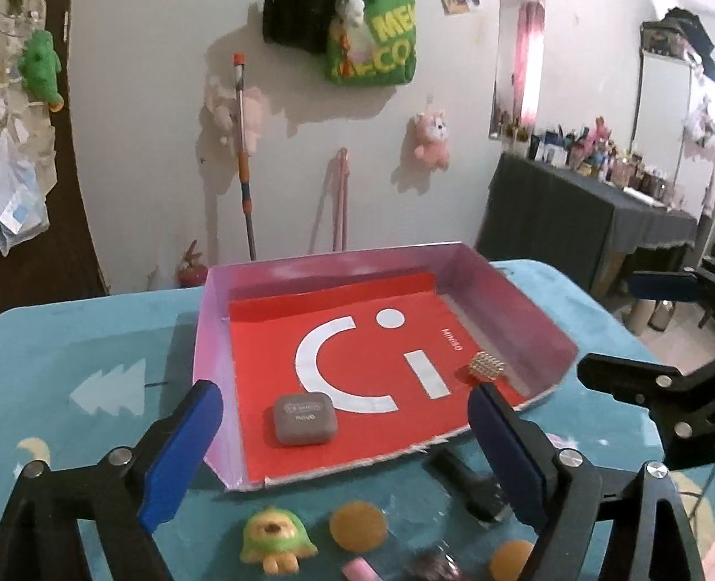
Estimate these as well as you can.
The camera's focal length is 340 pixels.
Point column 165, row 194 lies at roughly 112.9 centimetres from the camera.
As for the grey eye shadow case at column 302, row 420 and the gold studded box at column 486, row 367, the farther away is the gold studded box.
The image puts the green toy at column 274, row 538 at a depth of 16.0 centimetres.
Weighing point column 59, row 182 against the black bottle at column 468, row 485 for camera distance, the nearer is the black bottle at column 468, row 485.
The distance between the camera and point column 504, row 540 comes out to 18.4 centimetres.
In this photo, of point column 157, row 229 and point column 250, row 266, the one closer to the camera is point column 250, row 266.
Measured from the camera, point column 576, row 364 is 34.1 centimetres away.
